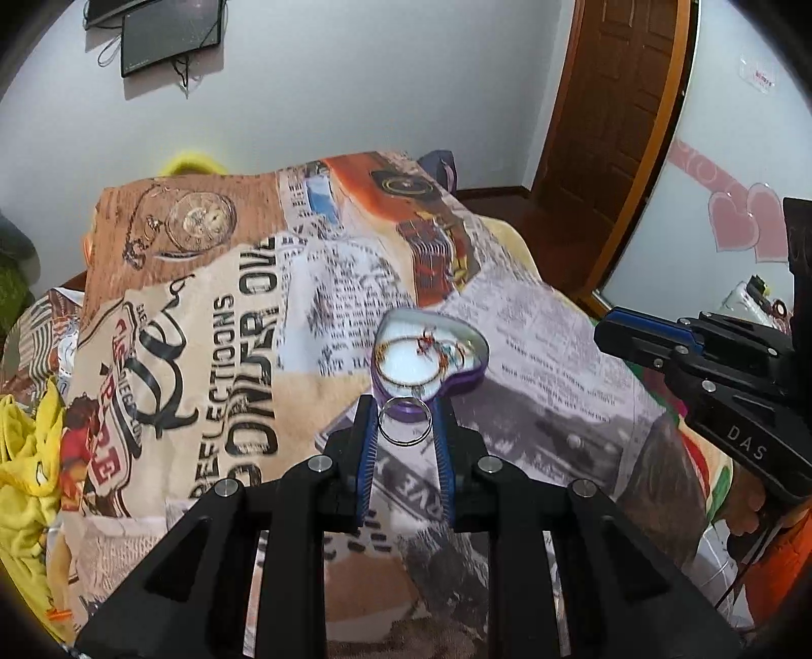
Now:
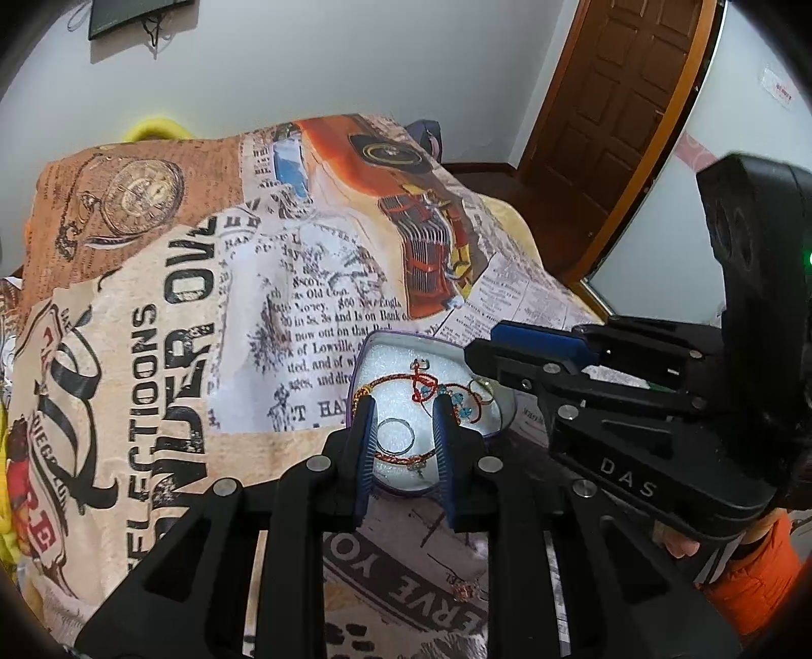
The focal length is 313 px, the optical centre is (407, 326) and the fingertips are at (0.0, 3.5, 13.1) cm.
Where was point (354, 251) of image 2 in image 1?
[377, 261]
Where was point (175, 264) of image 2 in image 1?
[247, 268]
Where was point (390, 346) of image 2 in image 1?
[402, 319]
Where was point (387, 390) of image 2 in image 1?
[399, 346]
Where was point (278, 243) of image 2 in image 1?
[322, 255]
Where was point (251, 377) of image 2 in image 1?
[307, 337]
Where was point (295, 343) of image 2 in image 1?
[336, 320]
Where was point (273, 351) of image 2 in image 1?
[321, 323]
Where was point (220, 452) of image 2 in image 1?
[282, 386]
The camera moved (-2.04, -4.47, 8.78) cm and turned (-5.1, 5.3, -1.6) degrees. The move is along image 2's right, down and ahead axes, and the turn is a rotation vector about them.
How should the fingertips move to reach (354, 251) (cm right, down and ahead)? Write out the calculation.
In image 1: (377, 261)
Lens distortion: small
With the camera's turn undone = (377, 261) rotated by (5.1, -5.3, 1.6) degrees = (349, 229)
Parallax in y = 229 - 251 = -22 px
Pixels from centre = 229 - 326 = -97 px
Depth = (focal length * move down - pixels from centre * move ahead) / parallax = (313 * (-4.47) - (-97) * 8.78) / (-22) = (-1399.11 - (-851.66)) / (-22) = -547.45 / (-22) = 24.9 cm
Right of the camera: about -4.3 cm
Down from the camera: about -6.2 cm
Offset = (right, down, depth) - fingertips = (-4.3, -6.2, 24.9) - (0.0, 3.5, 13.1) = (-4.3, -9.7, 11.8) cm
Between the fingers? no
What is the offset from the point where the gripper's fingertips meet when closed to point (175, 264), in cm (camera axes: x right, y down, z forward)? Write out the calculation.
In image 1: (247, 268)
Lens distortion: too large to triangulate
Depth: about 18.1 cm
Right of the camera: about -17.2 cm
Down from the camera: about -4.6 cm
Offset = (right, down, depth) - fingertips = (-17.2, -4.6, 18.1) - (0.0, 3.5, 13.1) = (-17.2, -8.1, 5.0) cm
Between the fingers? no
